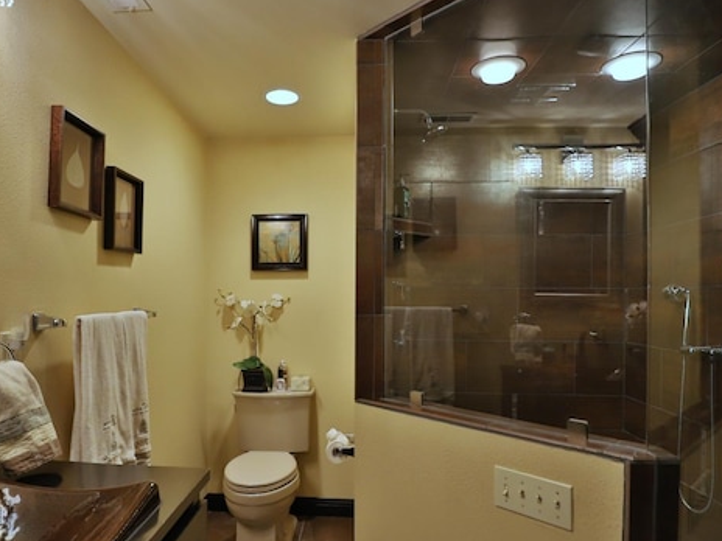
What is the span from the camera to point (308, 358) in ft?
9.35

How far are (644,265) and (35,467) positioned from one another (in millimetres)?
1755

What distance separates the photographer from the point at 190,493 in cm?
99

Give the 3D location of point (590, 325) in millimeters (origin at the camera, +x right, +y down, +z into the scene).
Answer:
(841, 209, 1845)

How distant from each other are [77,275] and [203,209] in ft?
4.36

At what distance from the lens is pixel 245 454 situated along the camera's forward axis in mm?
2510

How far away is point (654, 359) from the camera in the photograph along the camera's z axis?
1504mm

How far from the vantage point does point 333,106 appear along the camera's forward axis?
249 cm

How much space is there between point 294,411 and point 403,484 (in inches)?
47.8

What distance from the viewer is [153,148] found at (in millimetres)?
2124

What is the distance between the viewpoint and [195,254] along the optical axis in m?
2.67

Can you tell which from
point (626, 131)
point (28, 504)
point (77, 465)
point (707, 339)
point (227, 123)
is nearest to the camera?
point (28, 504)

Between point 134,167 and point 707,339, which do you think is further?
point 134,167

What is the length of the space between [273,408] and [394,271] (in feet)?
4.23

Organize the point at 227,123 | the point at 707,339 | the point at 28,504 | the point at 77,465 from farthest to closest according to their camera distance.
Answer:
the point at 227,123 → the point at 707,339 → the point at 77,465 → the point at 28,504

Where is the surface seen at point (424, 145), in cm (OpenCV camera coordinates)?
(24, -50, 195)

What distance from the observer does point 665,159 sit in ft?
4.99

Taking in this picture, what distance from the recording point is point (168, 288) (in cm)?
230

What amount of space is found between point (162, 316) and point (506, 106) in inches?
69.8

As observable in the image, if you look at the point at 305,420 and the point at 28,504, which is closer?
the point at 28,504

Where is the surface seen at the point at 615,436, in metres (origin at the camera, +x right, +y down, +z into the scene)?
(0.70, 0.46, 1.37)

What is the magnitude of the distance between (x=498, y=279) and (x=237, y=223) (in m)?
1.67

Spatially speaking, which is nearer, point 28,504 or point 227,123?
point 28,504
